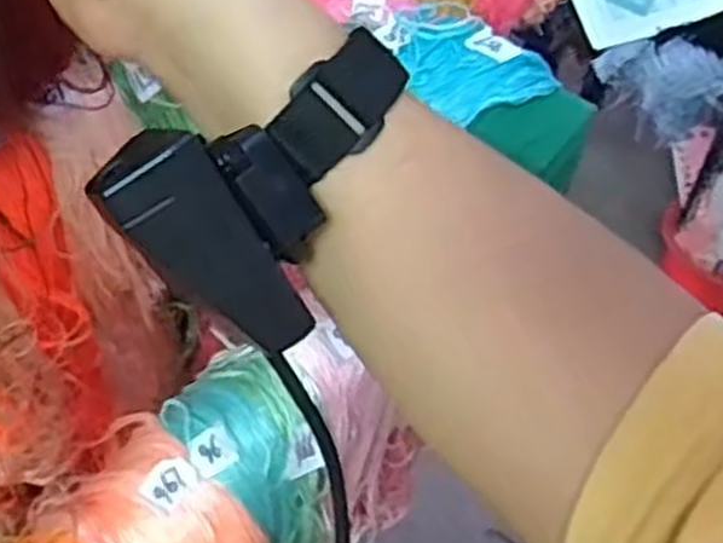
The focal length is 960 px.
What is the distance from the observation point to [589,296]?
0.291 m

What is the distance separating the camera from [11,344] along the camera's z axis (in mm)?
473

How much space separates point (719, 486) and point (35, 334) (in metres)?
0.339

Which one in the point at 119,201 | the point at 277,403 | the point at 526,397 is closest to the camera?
the point at 119,201

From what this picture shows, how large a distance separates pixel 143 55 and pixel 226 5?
3.5 centimetres

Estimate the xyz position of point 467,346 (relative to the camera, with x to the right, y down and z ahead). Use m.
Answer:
(0.029, 0.020, 0.282)

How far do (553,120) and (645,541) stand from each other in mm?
260

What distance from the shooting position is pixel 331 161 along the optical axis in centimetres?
27.2

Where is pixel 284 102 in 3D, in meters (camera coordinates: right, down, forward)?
(-0.022, -0.048, 0.270)

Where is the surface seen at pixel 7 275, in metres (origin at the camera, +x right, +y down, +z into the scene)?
(-0.174, 0.002, 0.457)

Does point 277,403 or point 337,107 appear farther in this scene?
point 277,403

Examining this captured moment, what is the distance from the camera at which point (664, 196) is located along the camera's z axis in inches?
70.98

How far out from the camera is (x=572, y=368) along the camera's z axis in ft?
0.924

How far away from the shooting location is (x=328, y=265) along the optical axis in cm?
29.3

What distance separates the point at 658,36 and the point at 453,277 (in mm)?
1029

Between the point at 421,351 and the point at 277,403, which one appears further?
the point at 277,403

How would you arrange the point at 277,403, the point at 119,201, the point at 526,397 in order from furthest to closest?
the point at 277,403 → the point at 526,397 → the point at 119,201

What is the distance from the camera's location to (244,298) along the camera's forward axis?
26.6cm

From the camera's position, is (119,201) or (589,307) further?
(589,307)

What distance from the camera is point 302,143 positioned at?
26.9cm

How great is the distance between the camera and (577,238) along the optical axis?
300 mm

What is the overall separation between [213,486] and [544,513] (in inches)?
5.44

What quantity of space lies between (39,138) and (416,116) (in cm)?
23.6
